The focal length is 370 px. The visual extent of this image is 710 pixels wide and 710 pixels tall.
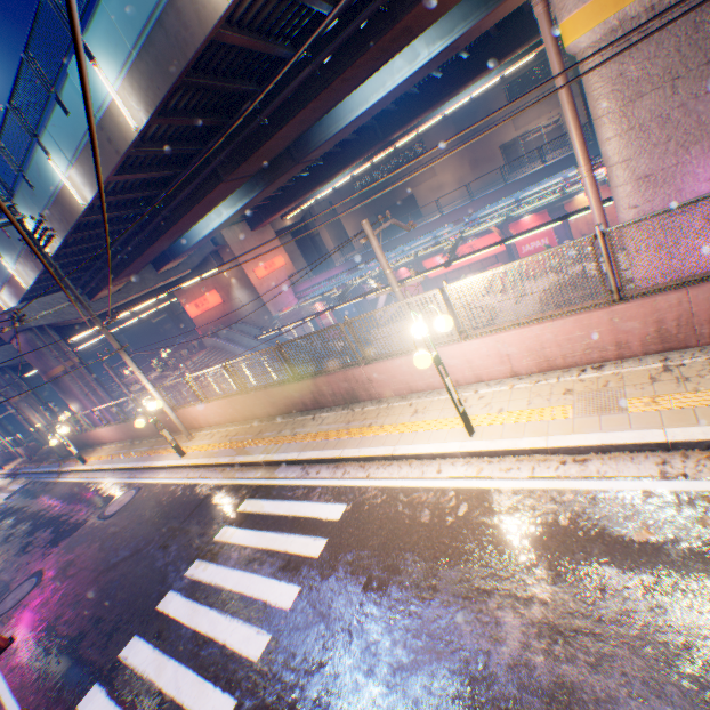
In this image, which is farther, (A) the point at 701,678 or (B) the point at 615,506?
(B) the point at 615,506

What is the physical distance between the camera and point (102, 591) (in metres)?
8.17

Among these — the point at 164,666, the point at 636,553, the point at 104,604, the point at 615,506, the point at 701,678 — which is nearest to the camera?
the point at 701,678

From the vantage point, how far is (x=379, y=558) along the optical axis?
5340mm

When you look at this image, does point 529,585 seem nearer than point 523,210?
Yes

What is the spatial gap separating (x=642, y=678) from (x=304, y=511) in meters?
5.34

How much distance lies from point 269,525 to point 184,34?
11.6 m

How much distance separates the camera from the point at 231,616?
18.8 feet

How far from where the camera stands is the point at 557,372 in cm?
669

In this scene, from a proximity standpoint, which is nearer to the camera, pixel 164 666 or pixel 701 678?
pixel 701 678

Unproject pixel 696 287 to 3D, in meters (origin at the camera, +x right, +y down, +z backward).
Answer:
(4.86, -0.96, -5.22)

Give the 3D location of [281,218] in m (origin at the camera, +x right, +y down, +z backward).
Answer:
(-8.24, -15.23, -40.96)

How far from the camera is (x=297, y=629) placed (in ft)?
16.3

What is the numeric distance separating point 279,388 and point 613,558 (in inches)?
341

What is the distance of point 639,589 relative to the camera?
11.7 ft

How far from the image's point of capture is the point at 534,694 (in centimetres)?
327

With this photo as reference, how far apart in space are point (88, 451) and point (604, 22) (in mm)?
27840

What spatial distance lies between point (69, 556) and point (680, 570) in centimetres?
1415

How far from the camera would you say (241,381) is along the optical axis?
11.5m

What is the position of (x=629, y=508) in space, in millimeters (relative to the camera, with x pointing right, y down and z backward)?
(3202, 1794, -4260)

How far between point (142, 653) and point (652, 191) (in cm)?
1142

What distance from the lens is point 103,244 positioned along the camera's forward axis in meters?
20.3

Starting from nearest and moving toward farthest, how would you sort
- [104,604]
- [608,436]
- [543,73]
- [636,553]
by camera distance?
[636,553]
[608,436]
[104,604]
[543,73]
